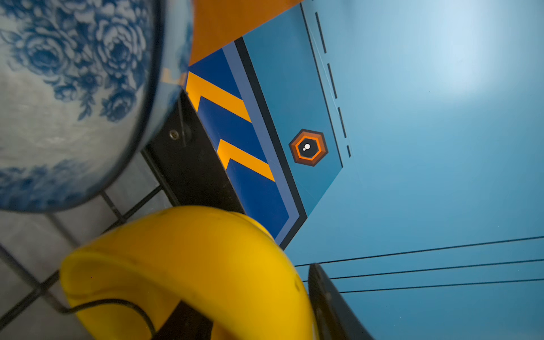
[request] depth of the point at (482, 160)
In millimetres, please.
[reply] Approx. 207 mm.
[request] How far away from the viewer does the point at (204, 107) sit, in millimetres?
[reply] Approx. 242 mm.
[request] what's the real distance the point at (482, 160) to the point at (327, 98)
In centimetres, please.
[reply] Approx. 17.9 cm.
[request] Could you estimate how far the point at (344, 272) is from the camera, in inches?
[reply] Approx. 12.3 in.
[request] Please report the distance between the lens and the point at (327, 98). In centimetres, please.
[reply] Approx. 21.2 cm.
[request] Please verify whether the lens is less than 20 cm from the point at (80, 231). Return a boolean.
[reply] True
